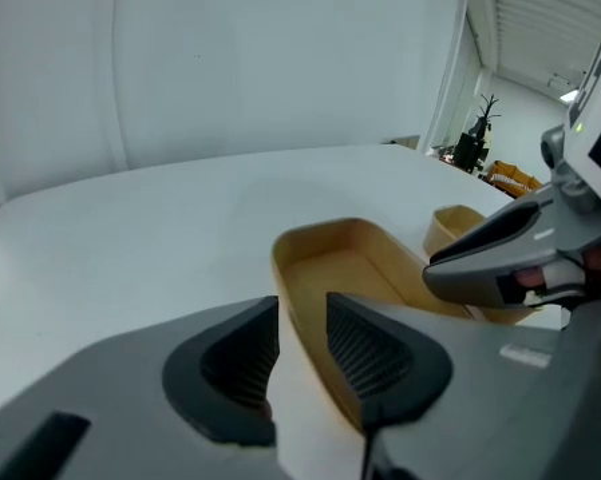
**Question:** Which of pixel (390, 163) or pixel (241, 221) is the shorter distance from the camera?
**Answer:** pixel (241, 221)

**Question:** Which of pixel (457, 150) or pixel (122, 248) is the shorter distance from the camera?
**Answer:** pixel (122, 248)

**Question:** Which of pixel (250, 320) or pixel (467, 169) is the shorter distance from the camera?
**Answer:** pixel (250, 320)

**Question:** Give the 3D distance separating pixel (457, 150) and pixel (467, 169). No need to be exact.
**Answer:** 31 cm

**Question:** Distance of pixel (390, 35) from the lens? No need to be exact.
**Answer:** 49 cm

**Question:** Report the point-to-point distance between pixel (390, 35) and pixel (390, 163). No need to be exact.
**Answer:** 57 cm

